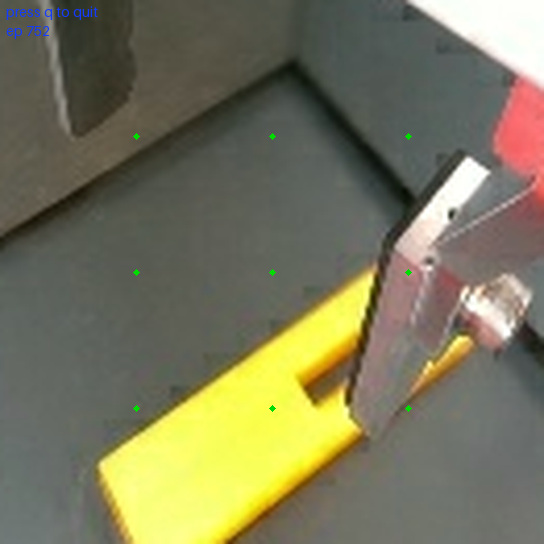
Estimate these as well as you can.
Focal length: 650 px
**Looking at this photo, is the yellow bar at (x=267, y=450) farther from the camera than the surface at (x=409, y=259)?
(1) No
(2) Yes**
(2) Yes

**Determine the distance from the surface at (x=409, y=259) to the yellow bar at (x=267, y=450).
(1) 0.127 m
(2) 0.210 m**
(1) 0.127 m

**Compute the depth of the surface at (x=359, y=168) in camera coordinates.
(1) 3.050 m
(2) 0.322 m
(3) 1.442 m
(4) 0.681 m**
(2) 0.322 m

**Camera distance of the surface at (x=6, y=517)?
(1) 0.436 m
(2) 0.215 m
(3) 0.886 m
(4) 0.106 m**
(2) 0.215 m

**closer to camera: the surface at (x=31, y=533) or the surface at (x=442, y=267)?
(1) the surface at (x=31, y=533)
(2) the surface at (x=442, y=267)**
(2) the surface at (x=442, y=267)

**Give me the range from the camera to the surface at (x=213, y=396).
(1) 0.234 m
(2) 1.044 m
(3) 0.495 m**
(1) 0.234 m

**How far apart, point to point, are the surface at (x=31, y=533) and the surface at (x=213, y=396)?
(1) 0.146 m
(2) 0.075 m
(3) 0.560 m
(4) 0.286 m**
(2) 0.075 m

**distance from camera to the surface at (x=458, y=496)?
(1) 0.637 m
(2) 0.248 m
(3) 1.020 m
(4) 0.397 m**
(2) 0.248 m

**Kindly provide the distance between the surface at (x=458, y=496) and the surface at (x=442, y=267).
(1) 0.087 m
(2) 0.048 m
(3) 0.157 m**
(3) 0.157 m

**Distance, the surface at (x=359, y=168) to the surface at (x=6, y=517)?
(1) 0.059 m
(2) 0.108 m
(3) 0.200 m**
(3) 0.200 m

